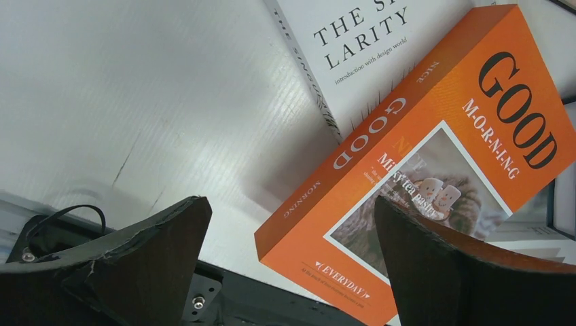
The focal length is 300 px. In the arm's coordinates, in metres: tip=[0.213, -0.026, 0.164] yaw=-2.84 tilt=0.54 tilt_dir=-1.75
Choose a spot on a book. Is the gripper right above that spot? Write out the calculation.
Book: at (456, 149)
Going straight down, the gripper lands at: (249, 128)
Offset right in the image ≈ 0.160 m
Offset up in the image ≈ -0.007 m
Image right, in the arm's axes = (cos(yaw), sin(yaw)) = (cos(-2.84), sin(-2.84)) = (-0.955, -0.297)
Image up, in the arm's axes = (-sin(yaw), cos(yaw)) = (0.297, -0.955)
Move = offset right × image right + offset up × image up = 0.160 × (-0.955, -0.297) + (-0.007) × (0.297, -0.955) = (-0.155, -0.041) m
Goal = tip + move = (0.213, -0.026) + (-0.155, -0.041) = (0.058, -0.067) m
Distance to move = √((-0.155)² + (-0.041)²) = 0.160 m
Lined up (within 0.02 m)? 0.160 ≥ 0.02, so no
